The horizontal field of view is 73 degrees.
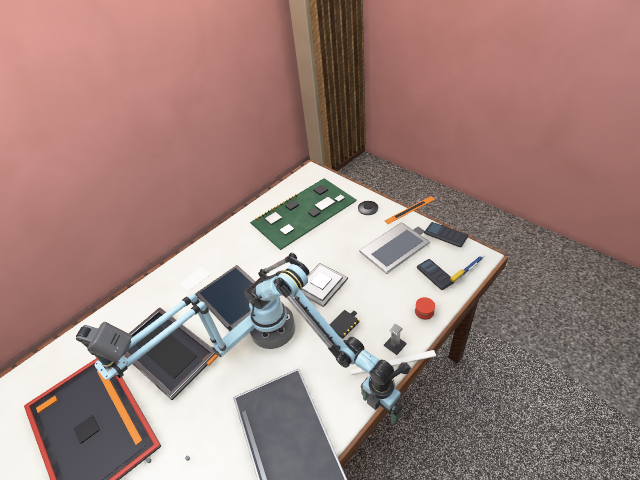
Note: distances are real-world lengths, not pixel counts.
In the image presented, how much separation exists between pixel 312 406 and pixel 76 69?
1753 mm

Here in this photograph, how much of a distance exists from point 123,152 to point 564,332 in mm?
2453

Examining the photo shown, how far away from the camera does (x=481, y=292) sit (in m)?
1.559

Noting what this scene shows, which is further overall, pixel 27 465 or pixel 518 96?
pixel 518 96

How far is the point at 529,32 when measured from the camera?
6.948 ft

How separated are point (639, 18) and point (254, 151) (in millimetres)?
2126

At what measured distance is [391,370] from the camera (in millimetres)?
1102

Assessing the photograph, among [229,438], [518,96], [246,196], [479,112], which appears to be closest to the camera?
[229,438]

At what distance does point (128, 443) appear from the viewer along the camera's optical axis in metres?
1.266

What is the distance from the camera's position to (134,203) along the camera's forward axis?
2425 millimetres

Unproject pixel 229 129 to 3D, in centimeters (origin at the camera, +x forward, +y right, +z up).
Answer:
(268.2, -56.3, 68.7)

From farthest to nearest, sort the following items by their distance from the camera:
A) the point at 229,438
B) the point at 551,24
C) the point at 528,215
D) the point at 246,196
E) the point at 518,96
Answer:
the point at 246,196, the point at 528,215, the point at 518,96, the point at 551,24, the point at 229,438

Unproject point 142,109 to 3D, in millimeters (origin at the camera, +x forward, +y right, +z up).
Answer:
(2215, -912, 670)

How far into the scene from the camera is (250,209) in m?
1.964

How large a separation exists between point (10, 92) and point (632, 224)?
3042 millimetres

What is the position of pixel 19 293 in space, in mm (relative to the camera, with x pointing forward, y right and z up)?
(2174, -1515, -270)

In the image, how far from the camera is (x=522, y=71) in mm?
2249

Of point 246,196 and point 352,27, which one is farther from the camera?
point 246,196

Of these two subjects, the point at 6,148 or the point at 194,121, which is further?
the point at 194,121

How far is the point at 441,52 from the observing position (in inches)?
98.68

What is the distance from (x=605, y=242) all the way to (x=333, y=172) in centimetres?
165.9

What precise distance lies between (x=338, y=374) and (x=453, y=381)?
0.956 metres

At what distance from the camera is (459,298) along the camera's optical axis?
1523 millimetres
